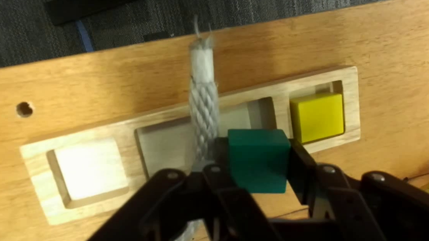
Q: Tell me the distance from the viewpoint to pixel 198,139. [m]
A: The depth is 0.157 m.
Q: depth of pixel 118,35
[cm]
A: I'd estimate 96.9 cm.
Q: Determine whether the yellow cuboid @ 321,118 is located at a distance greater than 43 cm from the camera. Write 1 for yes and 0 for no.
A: 0
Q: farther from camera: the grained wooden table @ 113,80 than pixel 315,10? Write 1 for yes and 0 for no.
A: 0
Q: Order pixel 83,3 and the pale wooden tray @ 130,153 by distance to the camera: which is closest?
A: The pale wooden tray @ 130,153 is nearer the lens.
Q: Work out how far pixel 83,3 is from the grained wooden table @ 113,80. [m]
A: ~0.834 m
